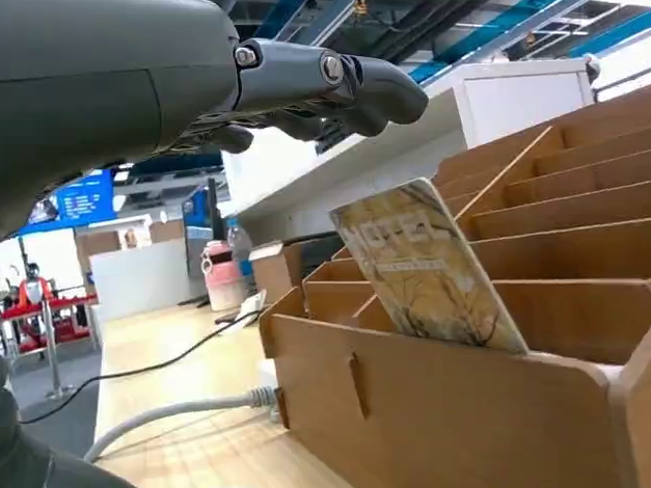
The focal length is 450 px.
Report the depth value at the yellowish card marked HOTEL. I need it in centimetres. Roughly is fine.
10 centimeters.

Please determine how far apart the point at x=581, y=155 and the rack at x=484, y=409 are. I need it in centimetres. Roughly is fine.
13 centimeters.

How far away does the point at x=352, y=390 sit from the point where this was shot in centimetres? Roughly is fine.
16 centimeters.

